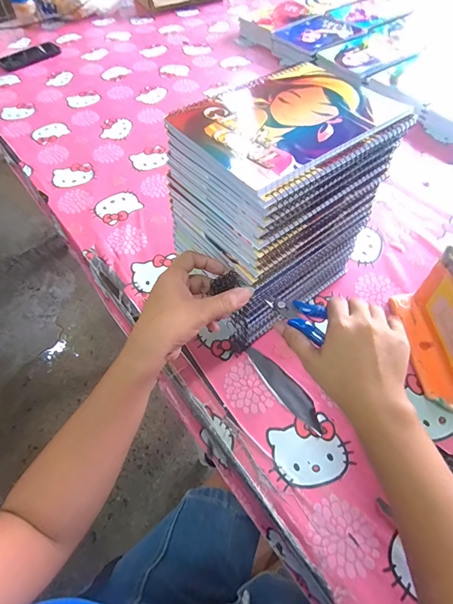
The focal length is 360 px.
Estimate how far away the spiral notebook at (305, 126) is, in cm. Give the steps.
Endpoints: (204, 182), (403, 104)
Actual span: about 21.3 cm
Span in pixels = sqrt((403 - 204)^2 + (182 - 104)^2) = 214 px
Depth = focal length * actual span / span in pixels = 360 * 21.3 / 214 = 35.8 cm
